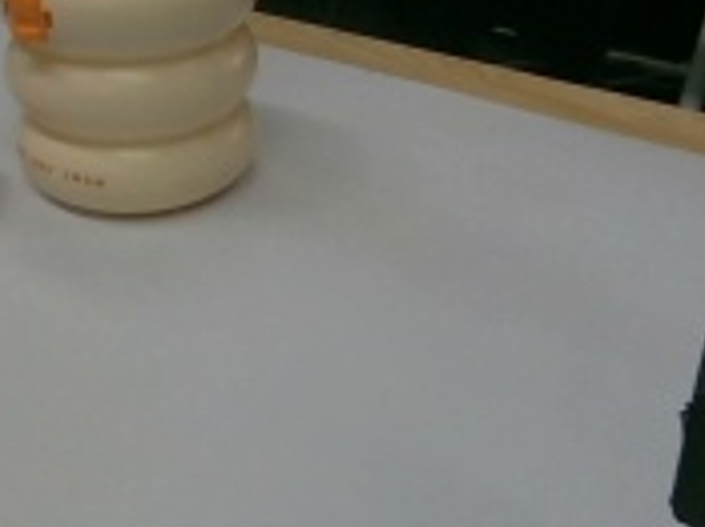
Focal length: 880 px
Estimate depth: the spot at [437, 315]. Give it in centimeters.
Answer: Roughly 30.7 centimeters
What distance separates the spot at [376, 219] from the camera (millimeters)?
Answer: Roughly 359 millimeters
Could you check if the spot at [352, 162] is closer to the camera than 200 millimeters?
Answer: Nope
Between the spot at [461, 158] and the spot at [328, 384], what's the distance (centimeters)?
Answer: Roughly 16.7 centimeters
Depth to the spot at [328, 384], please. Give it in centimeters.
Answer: Roughly 27.4 centimeters
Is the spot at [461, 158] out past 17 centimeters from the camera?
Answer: Yep
